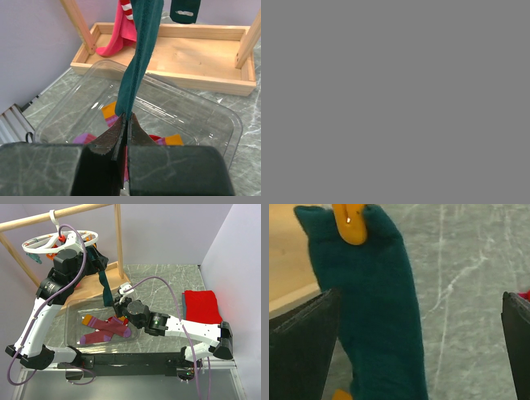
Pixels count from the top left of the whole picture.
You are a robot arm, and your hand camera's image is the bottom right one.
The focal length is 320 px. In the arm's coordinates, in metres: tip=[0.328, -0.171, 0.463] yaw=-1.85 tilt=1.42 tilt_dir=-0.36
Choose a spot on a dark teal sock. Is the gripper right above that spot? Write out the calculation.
Dark teal sock: at (379, 330)
Where the gripper would land: (398, 314)
Gap right in the image ≈ -0.004 m
Gap up in the image ≈ -0.005 m
Image right, in the arm's axes = (cos(yaw), sin(yaw)) = (cos(-1.85), sin(-1.85)) = (-0.276, -0.961)
Image up, in the arm's axes = (-sin(yaw), cos(yaw)) = (0.961, -0.276)
Move = gap right × image right + gap up × image up = -0.004 × (-0.276, -0.961) + (-0.005) × (0.961, -0.276) = (-0.004, 0.005) m
Target = tip + move = (0.328, -0.171) + (-0.004, 0.005) = (0.324, -0.166) m
Distance to move = √((-0.004)² + 0.005²) = 0.006 m
Lined up (within 0.02 m)? 0.006 < 0.02, so yes
